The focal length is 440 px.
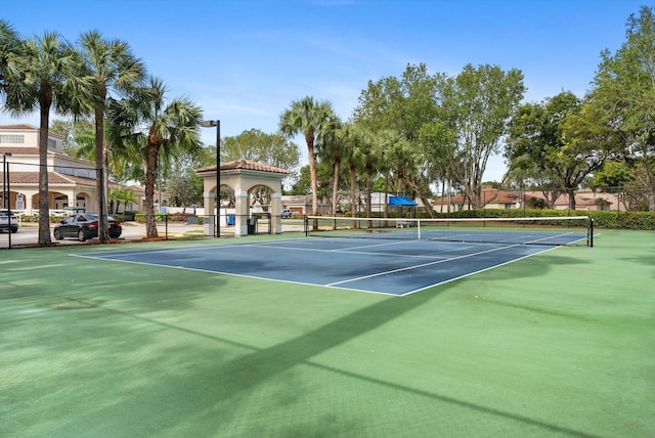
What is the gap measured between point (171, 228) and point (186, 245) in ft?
64.1

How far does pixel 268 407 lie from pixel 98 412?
4.22ft

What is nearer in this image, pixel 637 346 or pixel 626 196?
pixel 637 346

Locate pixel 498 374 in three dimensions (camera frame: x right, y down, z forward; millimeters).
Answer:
(1632, 1476, 4188)

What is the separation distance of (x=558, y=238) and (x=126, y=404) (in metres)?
25.1

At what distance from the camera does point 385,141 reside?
3875 cm

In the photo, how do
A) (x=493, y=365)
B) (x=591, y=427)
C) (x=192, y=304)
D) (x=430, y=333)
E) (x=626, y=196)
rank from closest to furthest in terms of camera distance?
(x=591, y=427)
(x=493, y=365)
(x=430, y=333)
(x=192, y=304)
(x=626, y=196)

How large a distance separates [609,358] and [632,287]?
209 inches

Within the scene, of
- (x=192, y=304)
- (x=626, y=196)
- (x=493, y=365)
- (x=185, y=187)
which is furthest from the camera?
(x=185, y=187)

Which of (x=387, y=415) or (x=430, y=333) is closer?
(x=387, y=415)

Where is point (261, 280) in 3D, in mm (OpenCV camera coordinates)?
(-1466, 1376, 9773)

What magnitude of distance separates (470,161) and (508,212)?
6.95 meters

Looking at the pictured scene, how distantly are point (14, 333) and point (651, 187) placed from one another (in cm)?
4293

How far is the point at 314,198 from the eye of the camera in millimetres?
32500

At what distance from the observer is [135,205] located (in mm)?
72375

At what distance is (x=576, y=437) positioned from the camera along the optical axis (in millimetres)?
3006

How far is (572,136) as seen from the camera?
1540 inches

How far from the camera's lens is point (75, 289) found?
872cm

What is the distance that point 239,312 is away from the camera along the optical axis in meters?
6.73

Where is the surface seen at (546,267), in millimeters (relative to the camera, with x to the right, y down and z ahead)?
(5948, 1323, 11977)

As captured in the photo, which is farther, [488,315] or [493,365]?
[488,315]

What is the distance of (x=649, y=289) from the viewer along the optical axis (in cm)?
864

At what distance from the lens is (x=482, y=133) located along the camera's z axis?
44.7 meters
